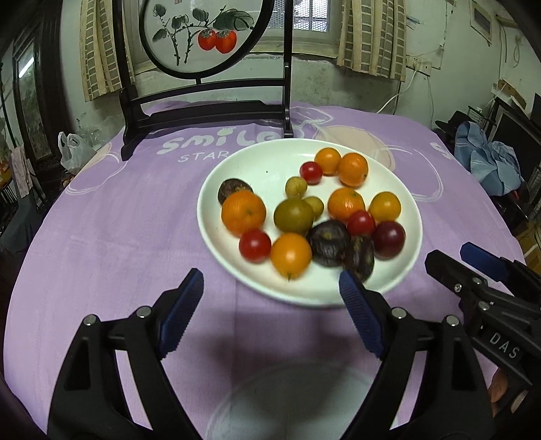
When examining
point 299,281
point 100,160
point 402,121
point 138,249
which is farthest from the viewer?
point 402,121

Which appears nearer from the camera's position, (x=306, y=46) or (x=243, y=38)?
(x=243, y=38)

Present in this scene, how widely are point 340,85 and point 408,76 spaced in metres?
0.408

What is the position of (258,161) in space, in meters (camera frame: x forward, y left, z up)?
(0.293, 0.017, 0.076)

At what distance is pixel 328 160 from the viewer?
0.269 meters

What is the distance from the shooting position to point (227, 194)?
224mm

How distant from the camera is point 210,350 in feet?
0.456

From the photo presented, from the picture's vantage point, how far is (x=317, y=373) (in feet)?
0.415

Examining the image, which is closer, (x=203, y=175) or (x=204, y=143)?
(x=203, y=175)

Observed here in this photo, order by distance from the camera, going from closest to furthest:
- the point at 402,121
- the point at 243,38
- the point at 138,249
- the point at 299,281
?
the point at 299,281 → the point at 138,249 → the point at 243,38 → the point at 402,121

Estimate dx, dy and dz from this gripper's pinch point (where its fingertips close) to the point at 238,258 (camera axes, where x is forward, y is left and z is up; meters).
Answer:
(0.056, 0.029, -0.005)

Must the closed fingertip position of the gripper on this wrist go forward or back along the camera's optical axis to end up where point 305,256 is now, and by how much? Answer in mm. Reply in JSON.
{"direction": "forward", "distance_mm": 34}

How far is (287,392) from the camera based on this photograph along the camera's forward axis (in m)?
0.116

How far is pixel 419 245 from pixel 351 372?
13.5 cm

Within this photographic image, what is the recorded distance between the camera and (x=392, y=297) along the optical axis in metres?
0.168

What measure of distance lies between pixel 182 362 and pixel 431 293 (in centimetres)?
25.4

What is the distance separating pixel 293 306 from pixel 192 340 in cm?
9.3

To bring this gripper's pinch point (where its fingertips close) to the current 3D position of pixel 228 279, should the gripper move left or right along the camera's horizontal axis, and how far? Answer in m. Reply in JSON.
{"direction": "left", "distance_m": 0.039}

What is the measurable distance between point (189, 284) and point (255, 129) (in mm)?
353

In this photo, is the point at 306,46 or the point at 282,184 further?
the point at 306,46

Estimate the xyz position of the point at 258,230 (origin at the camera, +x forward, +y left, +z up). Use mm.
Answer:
(181, 10, -14)

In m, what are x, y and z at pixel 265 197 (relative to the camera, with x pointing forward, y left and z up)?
(0.257, 0.006, 0.022)

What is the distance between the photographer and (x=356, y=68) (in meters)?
0.609

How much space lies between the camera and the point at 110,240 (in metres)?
0.205

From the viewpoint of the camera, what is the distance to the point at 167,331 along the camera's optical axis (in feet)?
0.215

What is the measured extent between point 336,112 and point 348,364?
1.627 ft

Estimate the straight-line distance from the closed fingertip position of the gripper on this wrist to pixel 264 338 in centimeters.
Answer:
6.9
